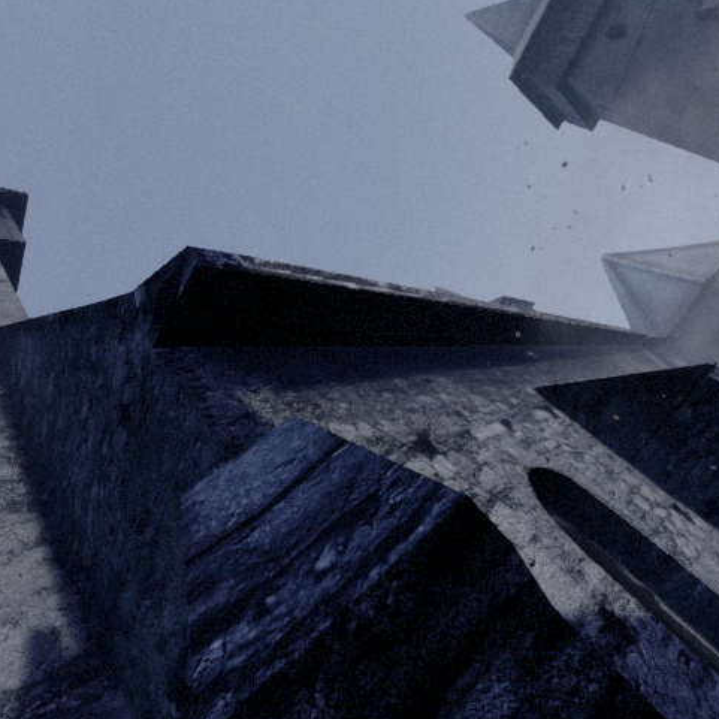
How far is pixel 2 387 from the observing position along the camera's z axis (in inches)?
221

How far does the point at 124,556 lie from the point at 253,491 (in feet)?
7.12

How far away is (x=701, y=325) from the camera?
681 inches

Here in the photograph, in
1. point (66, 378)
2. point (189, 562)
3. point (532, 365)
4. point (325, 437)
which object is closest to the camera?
point (189, 562)

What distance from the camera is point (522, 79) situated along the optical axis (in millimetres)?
15797

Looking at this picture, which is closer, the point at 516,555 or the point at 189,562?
the point at 516,555

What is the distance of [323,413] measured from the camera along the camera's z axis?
3259 millimetres

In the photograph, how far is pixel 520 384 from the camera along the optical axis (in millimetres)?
5585

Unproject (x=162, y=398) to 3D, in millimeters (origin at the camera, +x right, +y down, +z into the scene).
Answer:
(-1203, 238, 2993)

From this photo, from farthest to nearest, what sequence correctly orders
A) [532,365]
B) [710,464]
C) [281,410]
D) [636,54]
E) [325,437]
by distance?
[636,54] → [532,365] → [710,464] → [281,410] → [325,437]

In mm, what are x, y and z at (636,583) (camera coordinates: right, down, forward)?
(2184, 1767, 3700)

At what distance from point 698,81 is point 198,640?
16.8 m

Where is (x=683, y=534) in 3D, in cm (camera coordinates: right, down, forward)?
(281, 152, 404)

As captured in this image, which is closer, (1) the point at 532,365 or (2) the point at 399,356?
(2) the point at 399,356

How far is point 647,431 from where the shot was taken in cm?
482

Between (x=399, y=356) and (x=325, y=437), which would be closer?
(x=325, y=437)

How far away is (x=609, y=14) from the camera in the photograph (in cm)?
1390

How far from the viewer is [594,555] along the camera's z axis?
378 centimetres

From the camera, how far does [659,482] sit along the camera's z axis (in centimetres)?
479

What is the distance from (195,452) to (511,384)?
3.81 m

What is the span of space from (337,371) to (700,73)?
14839mm

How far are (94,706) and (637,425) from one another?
525cm

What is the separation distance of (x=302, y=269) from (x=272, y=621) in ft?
8.51
